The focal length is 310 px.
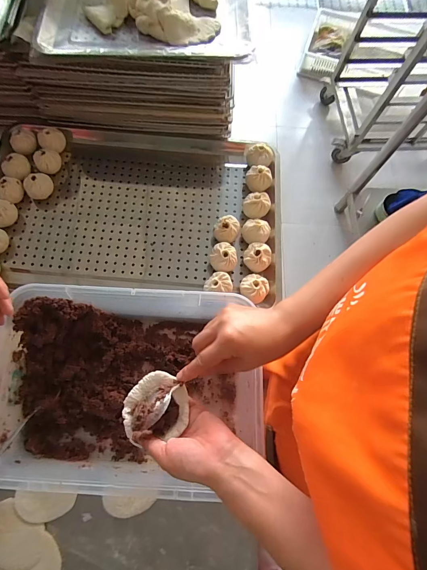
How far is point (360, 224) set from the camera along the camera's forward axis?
142.6 cm

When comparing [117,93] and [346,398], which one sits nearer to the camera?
[346,398]

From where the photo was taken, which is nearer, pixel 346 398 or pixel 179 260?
pixel 346 398

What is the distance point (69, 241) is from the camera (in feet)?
1.91

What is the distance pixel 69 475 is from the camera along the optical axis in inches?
15.18

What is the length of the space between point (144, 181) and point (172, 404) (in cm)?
46.9

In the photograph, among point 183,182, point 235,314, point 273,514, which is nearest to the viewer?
point 273,514

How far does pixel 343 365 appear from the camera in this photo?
24.7cm

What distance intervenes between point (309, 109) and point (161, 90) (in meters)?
1.51

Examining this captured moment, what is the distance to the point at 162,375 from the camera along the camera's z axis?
37.4 centimetres

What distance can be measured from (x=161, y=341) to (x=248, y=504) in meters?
0.31

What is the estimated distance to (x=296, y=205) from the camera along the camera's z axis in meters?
1.55

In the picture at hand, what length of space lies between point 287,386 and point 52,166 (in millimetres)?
584

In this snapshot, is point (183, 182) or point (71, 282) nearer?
point (71, 282)

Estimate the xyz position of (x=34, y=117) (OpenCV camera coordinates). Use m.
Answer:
(-0.377, -0.344, 0.630)

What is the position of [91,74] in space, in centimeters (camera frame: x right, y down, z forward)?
(-22.4, -37.5, 56.0)

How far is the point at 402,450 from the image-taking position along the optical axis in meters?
0.19

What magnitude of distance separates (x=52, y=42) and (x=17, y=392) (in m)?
0.58

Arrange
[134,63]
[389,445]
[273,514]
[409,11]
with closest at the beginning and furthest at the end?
[389,445] → [273,514] → [134,63] → [409,11]

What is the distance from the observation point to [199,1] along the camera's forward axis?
60.5 cm

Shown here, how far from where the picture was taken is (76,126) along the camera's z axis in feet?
2.13

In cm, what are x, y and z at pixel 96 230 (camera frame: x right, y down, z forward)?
(-23.4, -10.5, 60.0)

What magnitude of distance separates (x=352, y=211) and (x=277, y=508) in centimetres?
139.0
